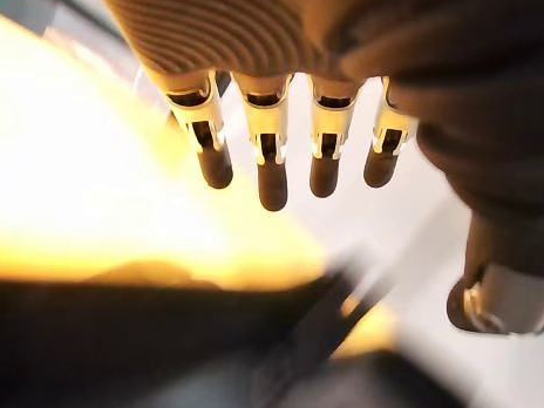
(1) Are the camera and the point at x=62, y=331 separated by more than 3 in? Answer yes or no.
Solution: yes
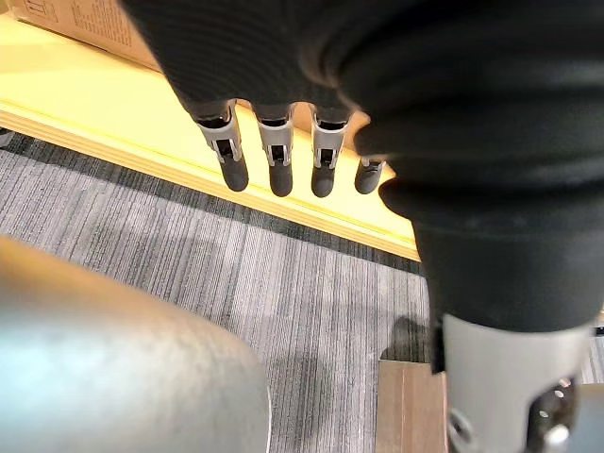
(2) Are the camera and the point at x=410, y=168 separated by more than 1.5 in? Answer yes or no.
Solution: yes
